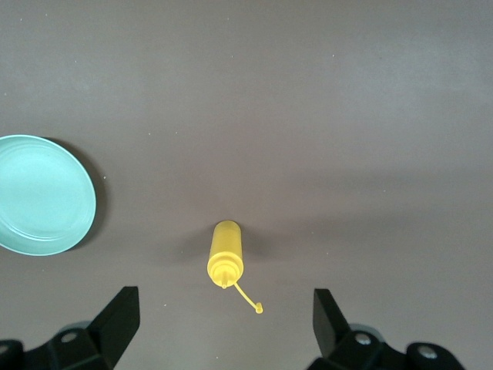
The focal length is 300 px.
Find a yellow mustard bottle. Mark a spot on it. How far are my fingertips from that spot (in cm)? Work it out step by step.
Where the fingertips would meet: at (228, 294), depth: about 16.4 cm
Yellow mustard bottle: at (225, 260), depth: about 38.0 cm
Ahead = object depth - fingertip depth = 38.0 - 16.4 = 21.6 cm
Right of the fingertips: about -1.9 cm
Down from the fingertips: about 3.4 cm
Distance = sqrt(ahead^2 + right^2 + down^2) = sqrt(21.6^2 + (-1.9)^2 + 3.4^2) = 21.9 cm
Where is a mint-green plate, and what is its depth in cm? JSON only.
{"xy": [43, 194], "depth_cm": 48.9}
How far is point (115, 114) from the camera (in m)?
0.47
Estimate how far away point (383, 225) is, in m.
0.54
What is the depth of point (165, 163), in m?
0.49
